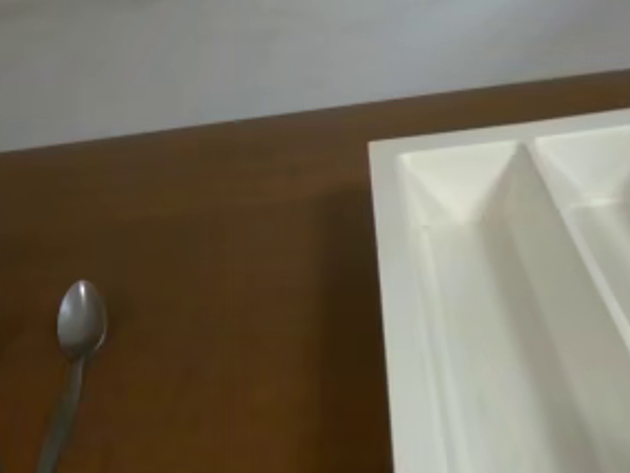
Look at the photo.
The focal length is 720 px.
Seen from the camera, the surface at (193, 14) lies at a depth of 589mm.
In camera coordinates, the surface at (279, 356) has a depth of 373mm.
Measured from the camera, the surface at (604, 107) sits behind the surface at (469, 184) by 118mm.
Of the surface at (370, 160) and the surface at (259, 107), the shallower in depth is the surface at (370, 160).
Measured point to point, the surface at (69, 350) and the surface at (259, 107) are 301mm apart.
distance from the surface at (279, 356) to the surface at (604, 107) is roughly 340mm
